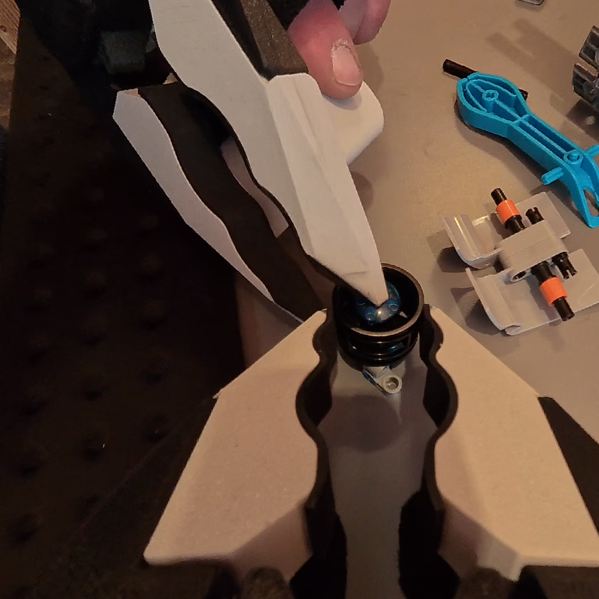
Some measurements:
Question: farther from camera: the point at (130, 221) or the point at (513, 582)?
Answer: the point at (130, 221)

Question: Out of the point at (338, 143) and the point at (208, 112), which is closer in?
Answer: the point at (338, 143)

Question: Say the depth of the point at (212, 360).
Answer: 0.163 m

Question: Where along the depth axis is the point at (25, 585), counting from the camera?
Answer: 0.140 m

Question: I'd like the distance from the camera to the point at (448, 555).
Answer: 0.065 m

